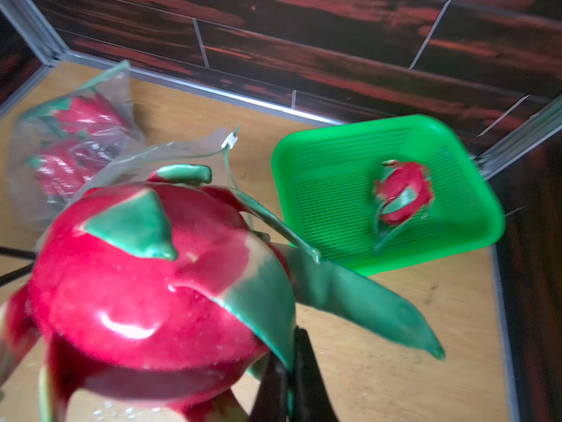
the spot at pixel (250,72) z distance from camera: 0.565 m
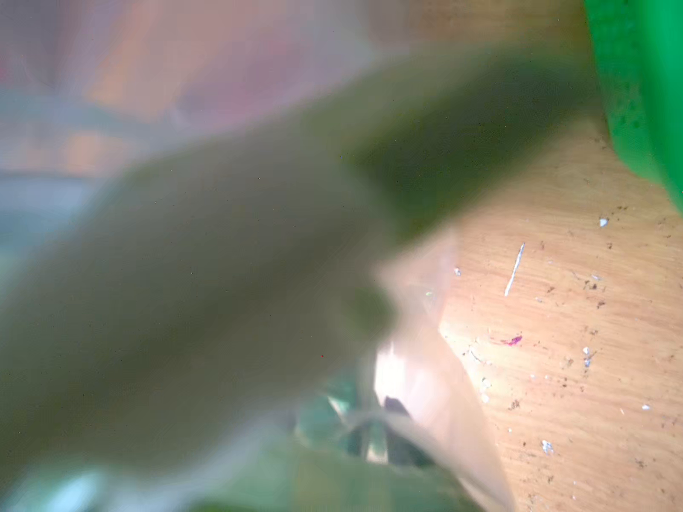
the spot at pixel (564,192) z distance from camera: 0.166 m
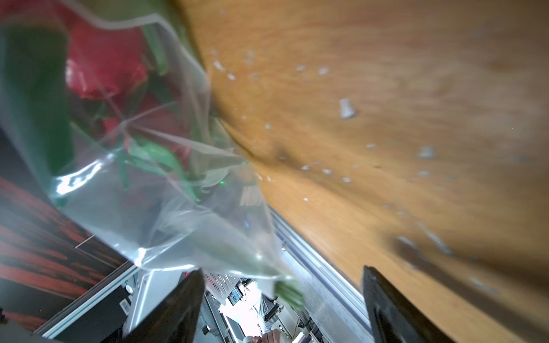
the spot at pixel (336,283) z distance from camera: 0.187 m
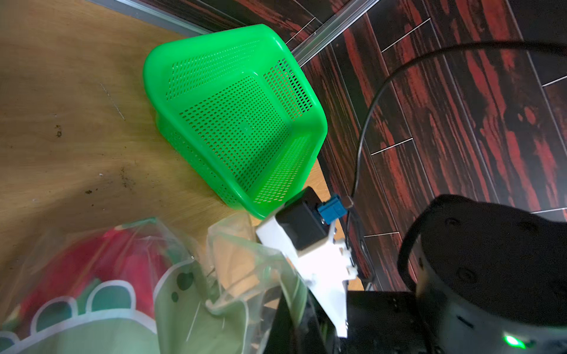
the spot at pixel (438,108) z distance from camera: 0.470 m
